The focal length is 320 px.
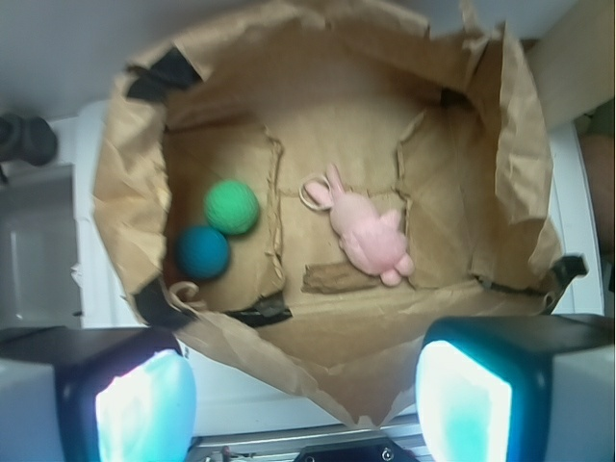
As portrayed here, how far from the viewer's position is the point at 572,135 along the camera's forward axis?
267mm

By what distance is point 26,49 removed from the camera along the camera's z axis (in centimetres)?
19.8

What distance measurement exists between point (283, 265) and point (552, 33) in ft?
0.953

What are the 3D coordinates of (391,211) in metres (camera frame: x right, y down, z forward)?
(0.073, -0.018, 0.236)

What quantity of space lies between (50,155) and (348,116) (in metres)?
0.272

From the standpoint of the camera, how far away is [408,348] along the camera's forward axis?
187 millimetres

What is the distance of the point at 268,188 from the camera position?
261 mm

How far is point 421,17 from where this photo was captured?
170 millimetres

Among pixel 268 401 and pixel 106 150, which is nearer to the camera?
pixel 106 150

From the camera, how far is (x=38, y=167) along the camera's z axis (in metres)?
0.283

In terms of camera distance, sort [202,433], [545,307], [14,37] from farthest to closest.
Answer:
[202,433] > [14,37] > [545,307]

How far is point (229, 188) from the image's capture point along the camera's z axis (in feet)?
0.747

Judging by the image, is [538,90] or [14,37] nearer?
[14,37]

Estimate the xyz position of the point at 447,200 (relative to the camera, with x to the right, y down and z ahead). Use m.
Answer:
(0.128, -0.029, 0.261)

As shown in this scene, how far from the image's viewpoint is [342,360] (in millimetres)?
198

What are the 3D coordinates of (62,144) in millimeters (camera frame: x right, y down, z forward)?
(-216, -85, 283)

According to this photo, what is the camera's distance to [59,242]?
1.094ft

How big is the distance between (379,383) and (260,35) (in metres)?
0.204

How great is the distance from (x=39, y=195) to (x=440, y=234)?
383 millimetres

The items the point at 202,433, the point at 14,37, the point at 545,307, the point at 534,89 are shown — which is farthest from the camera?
the point at 202,433

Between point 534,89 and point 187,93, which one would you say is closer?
point 534,89

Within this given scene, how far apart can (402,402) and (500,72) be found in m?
0.170

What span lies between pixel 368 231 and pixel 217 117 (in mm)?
155
